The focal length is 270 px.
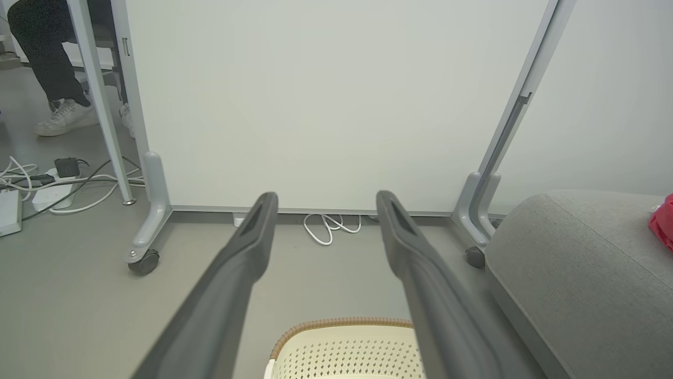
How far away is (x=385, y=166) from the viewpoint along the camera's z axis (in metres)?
0.790

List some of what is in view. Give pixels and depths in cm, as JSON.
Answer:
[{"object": "partition", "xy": [314, 101], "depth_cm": 65.9}]

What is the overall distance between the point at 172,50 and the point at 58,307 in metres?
0.612

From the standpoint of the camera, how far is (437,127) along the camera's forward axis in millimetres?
745

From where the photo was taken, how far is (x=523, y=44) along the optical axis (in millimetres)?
654

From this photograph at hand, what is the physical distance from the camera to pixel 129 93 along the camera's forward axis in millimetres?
588

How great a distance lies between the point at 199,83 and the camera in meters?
0.600

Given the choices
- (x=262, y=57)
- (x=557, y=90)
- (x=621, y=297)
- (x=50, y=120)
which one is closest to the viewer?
(x=621, y=297)

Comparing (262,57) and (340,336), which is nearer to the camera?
(340,336)

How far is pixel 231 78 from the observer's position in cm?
60.3

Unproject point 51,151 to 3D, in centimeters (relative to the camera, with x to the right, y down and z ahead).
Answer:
(-127.8, -17.1, 110.2)

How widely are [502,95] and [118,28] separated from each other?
952 millimetres

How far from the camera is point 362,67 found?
63.2cm

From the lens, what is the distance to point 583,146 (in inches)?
32.97

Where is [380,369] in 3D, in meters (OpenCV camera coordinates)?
(0.083, 0.341, 0.502)

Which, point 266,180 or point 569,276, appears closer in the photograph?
point 569,276

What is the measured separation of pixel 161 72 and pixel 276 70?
0.855ft

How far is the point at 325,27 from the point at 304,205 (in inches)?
19.28
